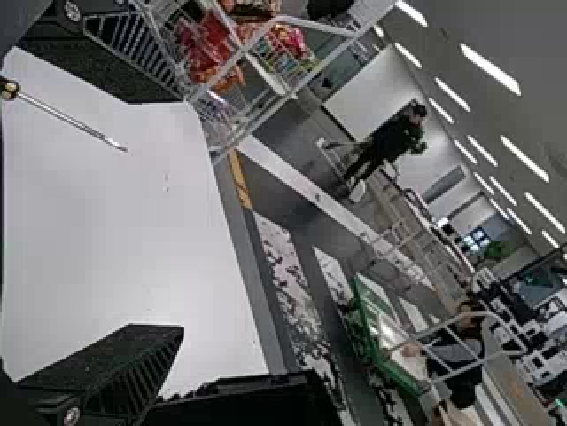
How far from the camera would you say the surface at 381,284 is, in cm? 418.0 centimetres
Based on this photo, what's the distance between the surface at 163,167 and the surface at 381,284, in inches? 148.9 inches
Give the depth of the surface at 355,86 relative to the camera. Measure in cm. 856.1 centimetres
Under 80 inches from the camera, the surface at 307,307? no
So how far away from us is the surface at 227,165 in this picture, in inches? 117.5 inches
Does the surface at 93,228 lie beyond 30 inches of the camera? no
